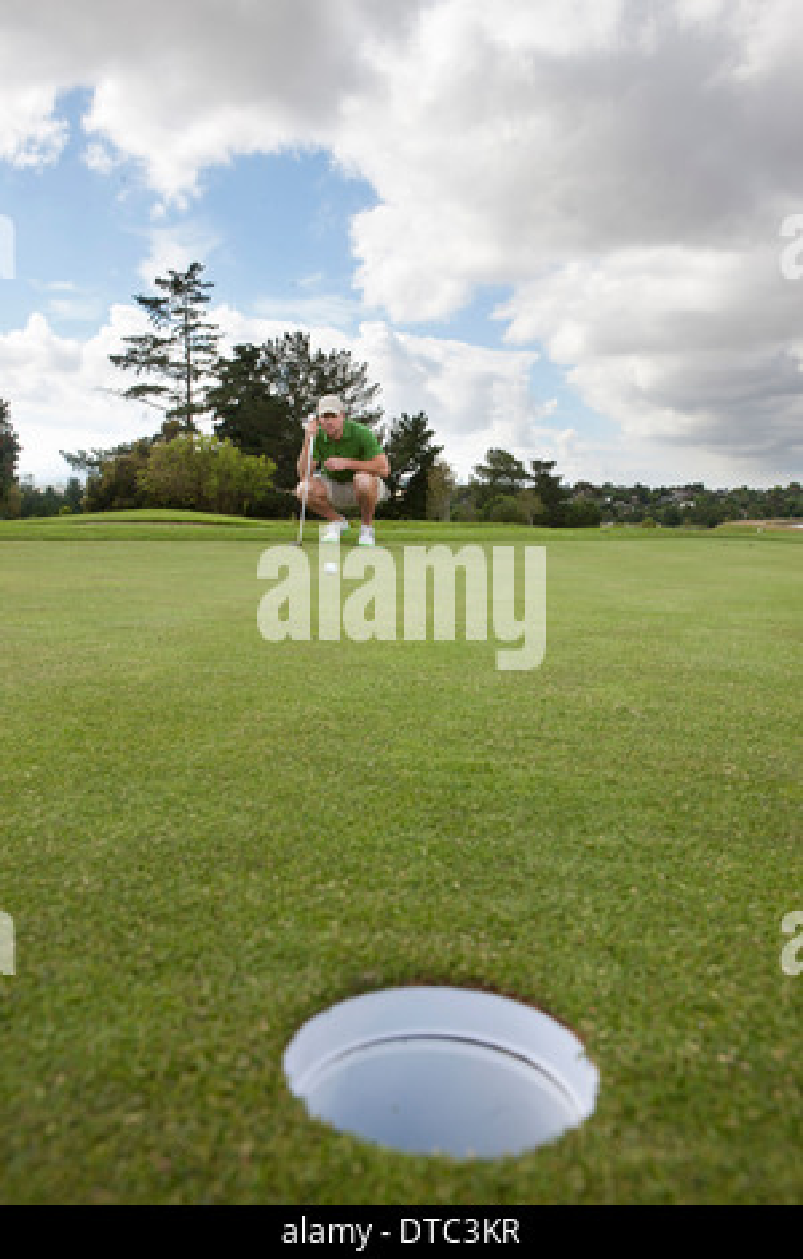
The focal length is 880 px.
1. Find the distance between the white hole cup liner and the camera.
31.5 cm
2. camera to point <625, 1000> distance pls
29.3 cm
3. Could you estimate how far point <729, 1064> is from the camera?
27.8 cm
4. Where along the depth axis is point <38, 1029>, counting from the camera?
28.2 cm
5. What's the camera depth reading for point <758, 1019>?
28.9 cm
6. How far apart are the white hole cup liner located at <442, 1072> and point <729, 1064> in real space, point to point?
9.8 cm
